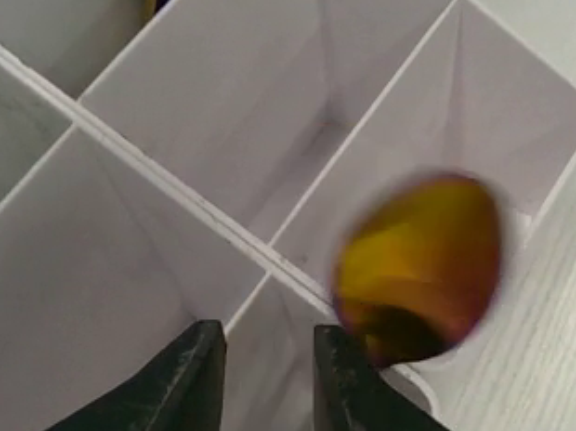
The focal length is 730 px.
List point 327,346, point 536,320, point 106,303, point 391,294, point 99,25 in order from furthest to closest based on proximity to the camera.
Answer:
point 536,320 > point 99,25 > point 106,303 > point 391,294 > point 327,346

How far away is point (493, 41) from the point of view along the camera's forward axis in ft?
0.672

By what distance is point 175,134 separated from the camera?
7.84 inches

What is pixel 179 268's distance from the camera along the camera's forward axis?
0.202 metres

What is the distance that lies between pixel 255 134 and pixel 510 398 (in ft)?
0.390

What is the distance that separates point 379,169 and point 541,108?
5.2 centimetres

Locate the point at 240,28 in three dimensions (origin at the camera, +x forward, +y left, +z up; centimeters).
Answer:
(20.4, 1.3, 5.1)

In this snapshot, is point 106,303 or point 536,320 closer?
point 106,303

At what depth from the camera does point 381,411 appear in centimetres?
9.4

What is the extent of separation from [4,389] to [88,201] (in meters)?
0.050

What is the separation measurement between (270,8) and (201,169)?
51 mm

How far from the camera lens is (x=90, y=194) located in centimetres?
17.2

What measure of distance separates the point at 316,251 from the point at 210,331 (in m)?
0.053

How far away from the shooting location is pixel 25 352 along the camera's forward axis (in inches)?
6.90

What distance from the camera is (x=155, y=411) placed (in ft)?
0.311

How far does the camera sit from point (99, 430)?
8.8 centimetres

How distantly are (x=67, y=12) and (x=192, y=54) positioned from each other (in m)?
0.044

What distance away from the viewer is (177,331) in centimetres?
23.7

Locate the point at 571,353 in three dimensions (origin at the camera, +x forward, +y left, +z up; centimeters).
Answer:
(23.6, -9.4, -4.6)

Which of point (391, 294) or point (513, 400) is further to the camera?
point (513, 400)

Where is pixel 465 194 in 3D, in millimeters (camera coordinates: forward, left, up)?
(160, -39, 5)

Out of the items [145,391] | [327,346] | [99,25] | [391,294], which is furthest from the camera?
[99,25]

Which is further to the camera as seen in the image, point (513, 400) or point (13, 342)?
point (513, 400)
